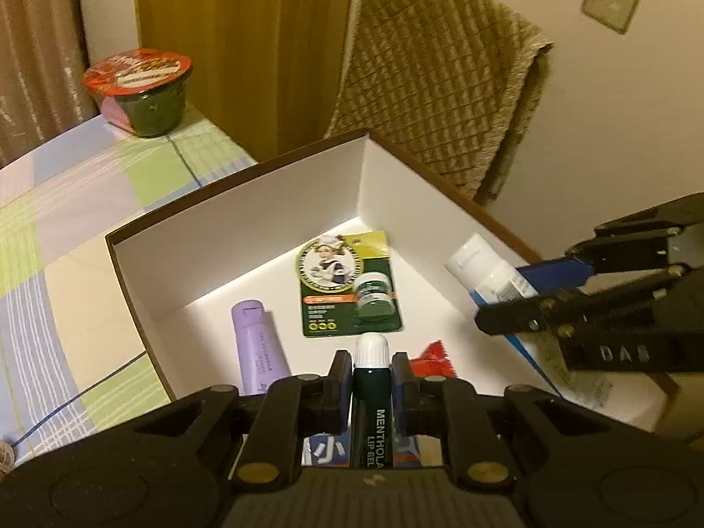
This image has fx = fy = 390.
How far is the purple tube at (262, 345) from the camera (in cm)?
30.3
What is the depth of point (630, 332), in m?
0.118
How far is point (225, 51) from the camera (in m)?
0.660
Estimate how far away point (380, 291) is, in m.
0.339
